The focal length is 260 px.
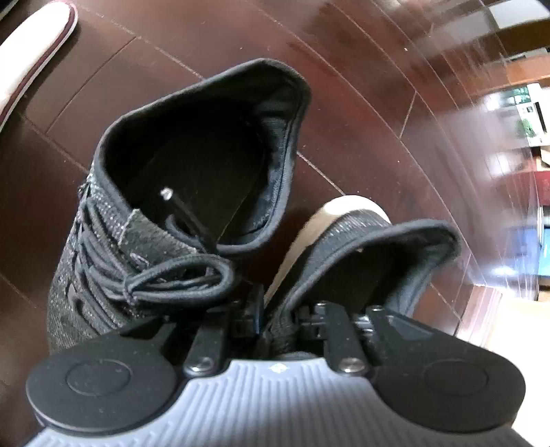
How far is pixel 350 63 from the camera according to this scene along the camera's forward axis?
0.23 metres

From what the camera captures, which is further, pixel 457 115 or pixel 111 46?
pixel 457 115

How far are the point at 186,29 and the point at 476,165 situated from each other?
50.7 centimetres

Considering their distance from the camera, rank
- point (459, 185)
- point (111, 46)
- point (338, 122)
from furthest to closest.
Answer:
point (459, 185) > point (338, 122) > point (111, 46)

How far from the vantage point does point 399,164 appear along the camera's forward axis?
25.9 cm

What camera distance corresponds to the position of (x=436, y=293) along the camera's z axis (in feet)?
1.00

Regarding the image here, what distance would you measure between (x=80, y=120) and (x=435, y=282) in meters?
0.43

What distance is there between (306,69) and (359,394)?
9.82 inches

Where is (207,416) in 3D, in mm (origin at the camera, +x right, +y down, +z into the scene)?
(-15, 39, 41)

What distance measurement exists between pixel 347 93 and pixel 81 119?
243 millimetres

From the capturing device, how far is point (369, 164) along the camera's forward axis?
0.784ft

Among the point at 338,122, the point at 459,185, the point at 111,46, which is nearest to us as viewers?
the point at 111,46

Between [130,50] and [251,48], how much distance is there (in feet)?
0.35

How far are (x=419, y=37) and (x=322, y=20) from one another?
9.81 inches

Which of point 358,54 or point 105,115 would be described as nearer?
point 105,115

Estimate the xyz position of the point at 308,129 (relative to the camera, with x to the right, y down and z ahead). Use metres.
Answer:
(0.026, -0.088, 0.209)

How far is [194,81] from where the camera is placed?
0.17m

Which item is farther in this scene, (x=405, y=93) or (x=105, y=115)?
(x=405, y=93)

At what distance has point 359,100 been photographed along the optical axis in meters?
0.23

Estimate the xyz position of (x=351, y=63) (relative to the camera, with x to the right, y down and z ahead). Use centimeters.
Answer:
(8.0, -18.6, 23.2)

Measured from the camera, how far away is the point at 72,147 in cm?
13.1

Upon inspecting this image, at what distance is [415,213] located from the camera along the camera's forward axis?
0.27 m

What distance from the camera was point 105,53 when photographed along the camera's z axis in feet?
0.43
